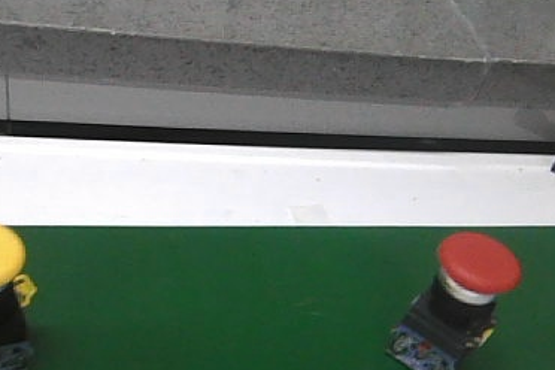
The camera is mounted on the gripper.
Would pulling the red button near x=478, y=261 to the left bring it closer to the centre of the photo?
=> yes
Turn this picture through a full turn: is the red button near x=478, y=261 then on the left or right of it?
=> right
